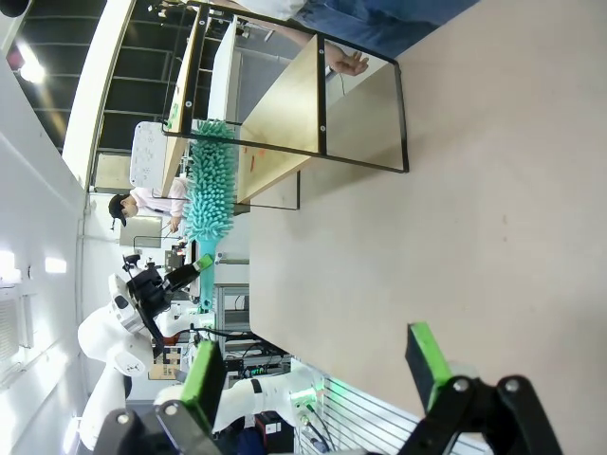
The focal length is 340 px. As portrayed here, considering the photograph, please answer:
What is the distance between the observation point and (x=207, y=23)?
379 mm

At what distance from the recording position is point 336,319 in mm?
683

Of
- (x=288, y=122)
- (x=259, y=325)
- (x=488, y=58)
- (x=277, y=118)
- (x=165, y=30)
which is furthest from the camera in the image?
(x=165, y=30)

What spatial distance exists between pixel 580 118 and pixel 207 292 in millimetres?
697

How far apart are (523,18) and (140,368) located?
2.847ft

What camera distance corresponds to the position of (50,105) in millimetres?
4072

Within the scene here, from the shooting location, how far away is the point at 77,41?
4.11m

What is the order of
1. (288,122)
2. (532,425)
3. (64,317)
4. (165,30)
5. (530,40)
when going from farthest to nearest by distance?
(165,30), (64,317), (288,122), (530,40), (532,425)

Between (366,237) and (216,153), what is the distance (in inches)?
14.60

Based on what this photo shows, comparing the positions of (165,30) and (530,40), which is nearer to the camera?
(530,40)

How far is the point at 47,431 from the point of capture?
2545 mm

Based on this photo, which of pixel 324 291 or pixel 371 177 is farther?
pixel 324 291

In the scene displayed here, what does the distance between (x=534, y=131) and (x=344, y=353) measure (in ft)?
1.69

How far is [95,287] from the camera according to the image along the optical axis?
4.90 meters

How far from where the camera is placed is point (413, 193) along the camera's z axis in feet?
1.64

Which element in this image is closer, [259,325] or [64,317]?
[259,325]

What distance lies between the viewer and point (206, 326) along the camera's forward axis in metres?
2.33

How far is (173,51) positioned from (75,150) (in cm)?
244.0

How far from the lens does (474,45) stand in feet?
1.25

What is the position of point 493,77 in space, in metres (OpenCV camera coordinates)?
(0.243, -0.201, 0.360)

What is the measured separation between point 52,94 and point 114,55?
4.067 ft

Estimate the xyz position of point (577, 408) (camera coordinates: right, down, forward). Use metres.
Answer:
(0.285, 0.182, 0.240)

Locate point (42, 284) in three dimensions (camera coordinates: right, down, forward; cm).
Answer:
(-298.8, 57.6, 307.0)
